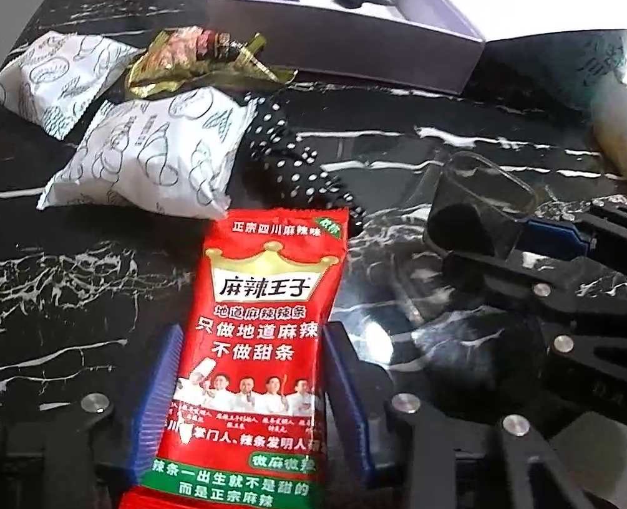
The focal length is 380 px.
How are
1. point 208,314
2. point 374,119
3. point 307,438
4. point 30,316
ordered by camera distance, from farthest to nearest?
point 374,119
point 30,316
point 208,314
point 307,438

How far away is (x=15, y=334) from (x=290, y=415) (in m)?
0.133

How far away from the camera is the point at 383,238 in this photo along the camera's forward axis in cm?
20.9

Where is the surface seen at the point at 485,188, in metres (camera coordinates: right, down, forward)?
(0.077, -0.027, 0.156)

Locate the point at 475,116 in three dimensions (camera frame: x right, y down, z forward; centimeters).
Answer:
(14.6, -11.6, 30.1)

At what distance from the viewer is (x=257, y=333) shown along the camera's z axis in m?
0.118

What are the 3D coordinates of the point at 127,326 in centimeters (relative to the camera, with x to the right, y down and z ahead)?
(-8.1, 3.3, 15.4)

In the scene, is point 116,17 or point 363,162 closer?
point 363,162

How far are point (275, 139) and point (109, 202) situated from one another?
0.092 metres

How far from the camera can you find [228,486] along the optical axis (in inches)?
3.45

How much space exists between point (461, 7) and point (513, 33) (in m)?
0.063

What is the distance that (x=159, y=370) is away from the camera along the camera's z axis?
88mm

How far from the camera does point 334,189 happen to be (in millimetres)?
187

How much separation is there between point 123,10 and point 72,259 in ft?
0.949

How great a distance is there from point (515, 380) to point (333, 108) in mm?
212

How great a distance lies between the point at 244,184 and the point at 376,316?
100 mm

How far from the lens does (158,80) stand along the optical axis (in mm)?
196

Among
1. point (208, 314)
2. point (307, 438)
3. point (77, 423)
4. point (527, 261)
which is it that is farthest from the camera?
point (527, 261)

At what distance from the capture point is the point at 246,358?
113 millimetres

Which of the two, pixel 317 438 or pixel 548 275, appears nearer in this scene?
pixel 317 438

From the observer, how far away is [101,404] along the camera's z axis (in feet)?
0.224

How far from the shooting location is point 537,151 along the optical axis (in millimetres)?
300
